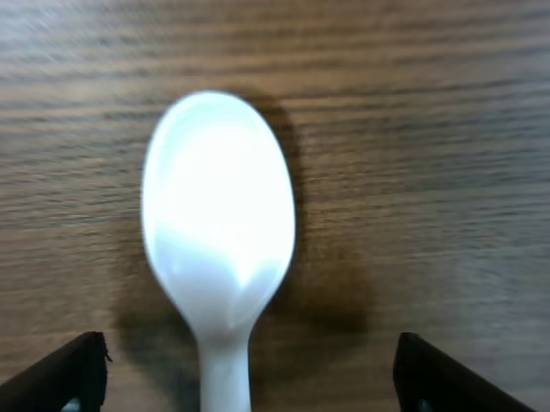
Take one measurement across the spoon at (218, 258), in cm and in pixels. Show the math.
Physical span ≈ 3.2 cm
Edge pixels: (149, 258), (291, 258)
Apparent span = 291 − 149 = 142 px
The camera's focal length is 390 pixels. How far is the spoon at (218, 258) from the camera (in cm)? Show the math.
Depth = focal length × physical span / apparent span = 390 × 3.2 / 142 = 8.8 cm
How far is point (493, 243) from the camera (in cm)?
9.4
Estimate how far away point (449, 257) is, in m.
0.096
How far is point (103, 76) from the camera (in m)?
0.079
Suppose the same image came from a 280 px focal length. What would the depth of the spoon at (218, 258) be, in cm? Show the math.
Depth = focal length × physical span / apparent span = 280 × 3.2 / 142 = 6.3 cm
